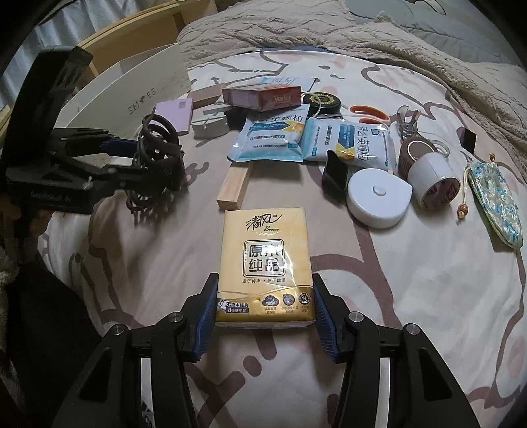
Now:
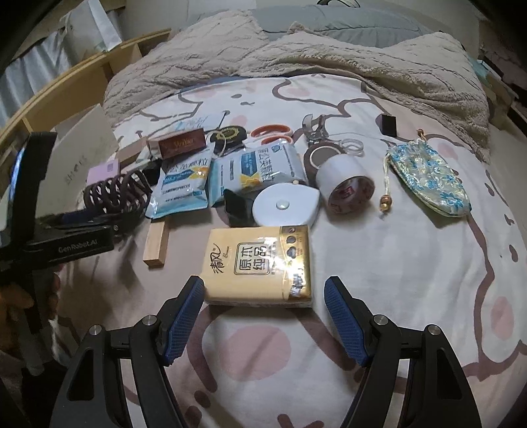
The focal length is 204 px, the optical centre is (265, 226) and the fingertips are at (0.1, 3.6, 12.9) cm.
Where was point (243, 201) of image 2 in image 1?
[346, 169]
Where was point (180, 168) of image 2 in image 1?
[271, 119]
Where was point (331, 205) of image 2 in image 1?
[422, 200]
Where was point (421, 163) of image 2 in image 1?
[492, 186]
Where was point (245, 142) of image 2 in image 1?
[343, 114]
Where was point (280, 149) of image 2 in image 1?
[379, 134]
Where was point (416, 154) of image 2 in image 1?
[489, 176]
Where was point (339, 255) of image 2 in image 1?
[420, 248]
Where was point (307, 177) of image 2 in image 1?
[398, 168]
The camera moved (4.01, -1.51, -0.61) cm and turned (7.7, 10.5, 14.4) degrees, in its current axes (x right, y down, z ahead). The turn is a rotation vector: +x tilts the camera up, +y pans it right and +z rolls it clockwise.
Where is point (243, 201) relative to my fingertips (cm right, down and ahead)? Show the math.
In image 1: (346, 169)
Lens distortion: too large to triangulate
Estimated depth ≈ 16.0 cm
Right of the camera = (x - centre x) * depth / focal length = (243 - 265) * 16.0 / 204 = -1.7 cm
Down from the camera = (y - centre y) * depth / focal length = (201 - 226) * 16.0 / 204 = -2.0 cm
From the fingertips = (right, down, depth) - fingertips = (-1.7, -2.0, 16.0) - (0.1, 3.6, 12.9) = (-1.8, -5.6, 3.1) cm
Would the fingertips close on that exact spot? no
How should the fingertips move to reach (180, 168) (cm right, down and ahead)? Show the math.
In image 1: (271, 119)
Lens distortion: too large to triangulate
Estimated depth ≈ 20.1 cm
Right of the camera ≈ -9.1 cm
Down from the camera ≈ -6.4 cm
From the fingertips = (right, down, depth) - fingertips = (-9.1, -6.4, 20.1) - (0.1, 3.6, 12.9) = (-9.2, -10.0, 7.2) cm
Would the fingertips close on that exact spot? no
